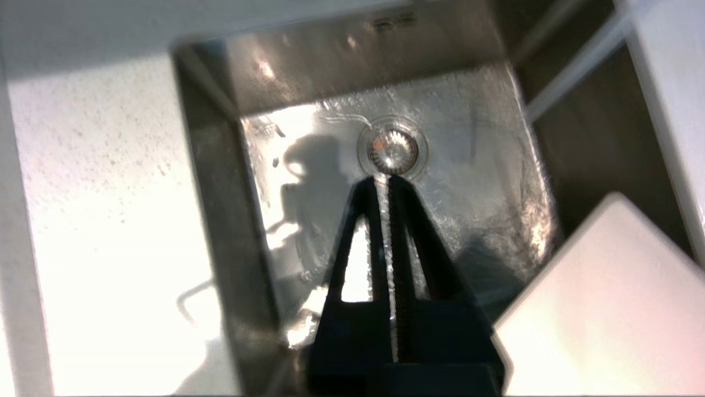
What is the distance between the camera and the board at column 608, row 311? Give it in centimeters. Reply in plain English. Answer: I'd estimate 38.8 cm.
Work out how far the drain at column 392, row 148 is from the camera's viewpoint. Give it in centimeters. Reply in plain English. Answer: Looks like 62.8 cm.
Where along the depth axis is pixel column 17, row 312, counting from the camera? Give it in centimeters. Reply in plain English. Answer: Its depth is about 31.4 cm.
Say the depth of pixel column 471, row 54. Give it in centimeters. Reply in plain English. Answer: Close to 57.4 cm.
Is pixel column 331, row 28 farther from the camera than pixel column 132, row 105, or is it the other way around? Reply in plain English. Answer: Pixel column 331, row 28 is the more distant one.
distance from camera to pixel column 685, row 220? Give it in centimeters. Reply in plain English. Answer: About 41.8 cm from the camera.
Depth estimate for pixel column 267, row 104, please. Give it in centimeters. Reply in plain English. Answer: The camera is 58.0 cm from pixel column 267, row 104.
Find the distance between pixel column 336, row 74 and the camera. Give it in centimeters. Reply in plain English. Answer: The camera is 54.1 cm from pixel column 336, row 74.
